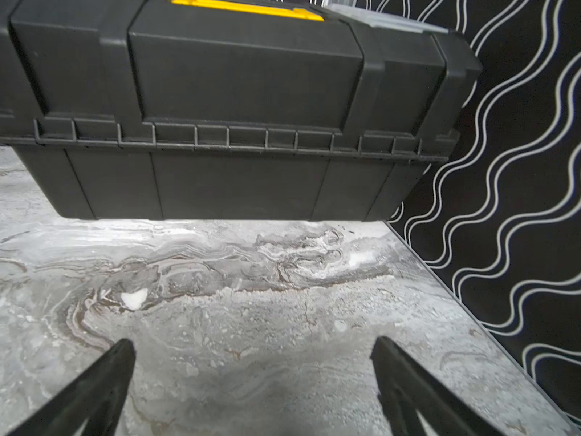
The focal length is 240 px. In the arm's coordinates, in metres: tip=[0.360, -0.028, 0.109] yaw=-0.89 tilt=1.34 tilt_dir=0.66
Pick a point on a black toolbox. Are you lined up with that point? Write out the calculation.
Black toolbox: at (220, 113)
Spot straight below the gripper: (243, 422)
Error right in the picture: about -0.036 m
Error up in the picture: about 0.164 m
Picture right, in the arm's axes = (cos(yaw), sin(yaw)) = (cos(-0.89), sin(-0.89)) = (0.629, -0.777)
Picture up, in the arm's axes = (-sin(yaw), cos(yaw)) = (0.777, 0.629)
Move = error right * picture right + error up * picture up = -0.036 * (0.629, -0.777) + 0.164 * (0.777, 0.629) = (0.105, 0.131) m
Target = tip + move = (0.360, -0.028) + (0.105, 0.131) = (0.465, 0.103) m
Length of the move = sqrt(0.105^2 + 0.131^2) = 0.168 m
Lined up (within 0.02 m)? 0.168 >= 0.02, so no
